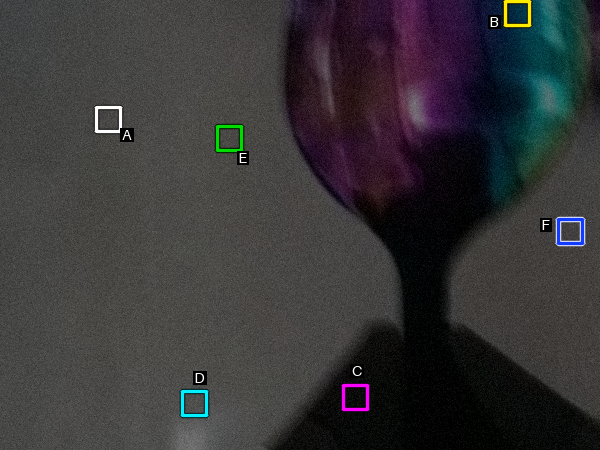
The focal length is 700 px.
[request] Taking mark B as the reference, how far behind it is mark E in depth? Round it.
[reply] 16 centimeters.
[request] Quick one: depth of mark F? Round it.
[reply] 23 centimeters.
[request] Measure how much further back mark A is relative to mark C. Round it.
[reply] 18 centimeters.
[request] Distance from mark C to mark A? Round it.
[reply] 20 centimeters.
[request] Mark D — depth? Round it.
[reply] 22 centimeters.
